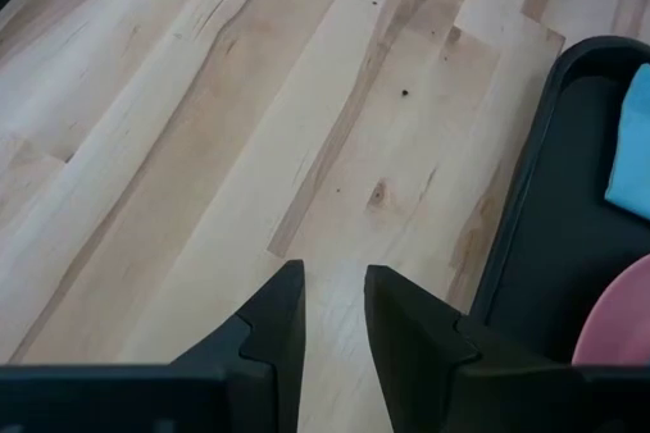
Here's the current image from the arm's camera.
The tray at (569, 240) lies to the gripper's right.
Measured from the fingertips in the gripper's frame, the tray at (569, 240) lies 17.8 cm right, 6.4 cm down and 16.7 cm forward.
